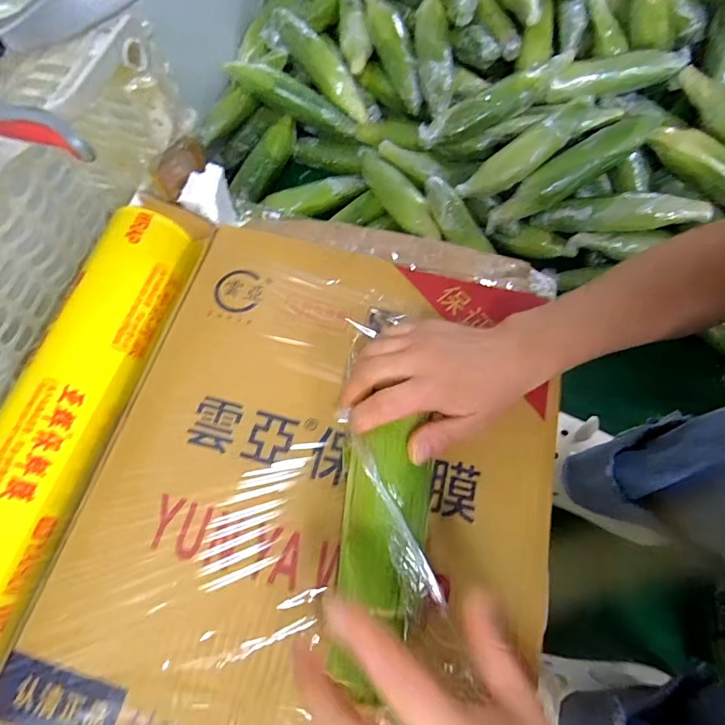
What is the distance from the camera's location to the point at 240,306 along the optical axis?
383 millimetres

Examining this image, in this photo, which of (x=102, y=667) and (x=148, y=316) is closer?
(x=102, y=667)

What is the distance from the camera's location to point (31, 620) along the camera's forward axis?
0.29 meters

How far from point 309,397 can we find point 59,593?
212mm

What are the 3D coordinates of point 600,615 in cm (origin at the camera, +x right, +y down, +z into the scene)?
(29.7, 31.7, 55.2)

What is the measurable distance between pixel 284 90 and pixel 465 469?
2.399 ft

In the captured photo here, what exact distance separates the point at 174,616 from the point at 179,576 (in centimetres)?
2.4

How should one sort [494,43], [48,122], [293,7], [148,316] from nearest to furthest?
[48,122], [148,316], [494,43], [293,7]

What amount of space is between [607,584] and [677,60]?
2.484 feet

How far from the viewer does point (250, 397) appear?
1.152ft

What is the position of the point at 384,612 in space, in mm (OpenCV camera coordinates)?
(12, 140, 246)

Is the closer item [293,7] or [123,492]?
[123,492]

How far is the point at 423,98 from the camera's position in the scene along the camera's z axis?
0.70 m

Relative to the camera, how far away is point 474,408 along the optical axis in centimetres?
29.5

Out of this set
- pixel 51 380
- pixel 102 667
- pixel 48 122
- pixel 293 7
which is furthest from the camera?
pixel 293 7

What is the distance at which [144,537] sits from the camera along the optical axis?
1.010 ft

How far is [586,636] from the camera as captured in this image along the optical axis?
0.54 meters

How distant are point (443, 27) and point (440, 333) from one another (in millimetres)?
637

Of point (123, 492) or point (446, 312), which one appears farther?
point (446, 312)

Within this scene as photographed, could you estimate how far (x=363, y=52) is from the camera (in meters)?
0.76

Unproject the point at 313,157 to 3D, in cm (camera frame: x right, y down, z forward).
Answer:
(-9.1, -37.9, 81.7)

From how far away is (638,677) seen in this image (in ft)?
1.56

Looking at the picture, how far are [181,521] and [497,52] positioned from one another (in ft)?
2.56
